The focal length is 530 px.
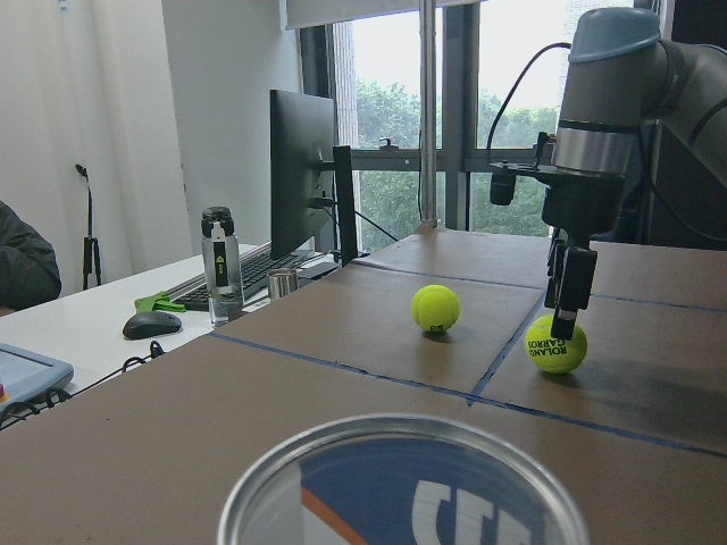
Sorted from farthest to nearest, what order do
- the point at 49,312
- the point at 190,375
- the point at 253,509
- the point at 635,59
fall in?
the point at 49,312
the point at 190,375
the point at 635,59
the point at 253,509

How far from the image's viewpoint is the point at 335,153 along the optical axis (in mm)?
1239

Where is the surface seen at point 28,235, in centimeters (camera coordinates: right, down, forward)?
(-88.9, -10.6, 139.8)

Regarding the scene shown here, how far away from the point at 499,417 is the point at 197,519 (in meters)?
0.30

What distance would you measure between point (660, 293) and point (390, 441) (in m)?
0.61

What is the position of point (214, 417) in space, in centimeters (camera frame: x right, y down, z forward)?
(-15.7, 14.9, 55.3)

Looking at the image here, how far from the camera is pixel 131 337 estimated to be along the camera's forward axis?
3.356 ft

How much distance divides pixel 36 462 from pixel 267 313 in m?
0.41

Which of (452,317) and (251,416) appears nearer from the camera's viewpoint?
(251,416)

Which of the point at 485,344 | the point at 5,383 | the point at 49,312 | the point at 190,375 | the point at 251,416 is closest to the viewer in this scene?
the point at 251,416

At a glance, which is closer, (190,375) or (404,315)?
(190,375)

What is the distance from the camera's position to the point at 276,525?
40.1cm

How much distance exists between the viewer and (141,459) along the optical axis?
0.49 m

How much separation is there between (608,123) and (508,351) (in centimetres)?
31.2

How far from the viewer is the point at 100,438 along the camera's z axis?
52.1cm

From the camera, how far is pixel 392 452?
483 mm

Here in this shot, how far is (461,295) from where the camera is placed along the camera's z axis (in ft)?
2.94

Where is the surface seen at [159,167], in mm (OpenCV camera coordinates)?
(-959, -508, 2481)

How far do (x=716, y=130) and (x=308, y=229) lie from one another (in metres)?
0.88

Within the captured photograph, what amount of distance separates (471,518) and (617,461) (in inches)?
5.93

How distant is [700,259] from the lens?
1.05 metres

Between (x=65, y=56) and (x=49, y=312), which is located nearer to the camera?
(x=49, y=312)

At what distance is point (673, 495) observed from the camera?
0.41 meters
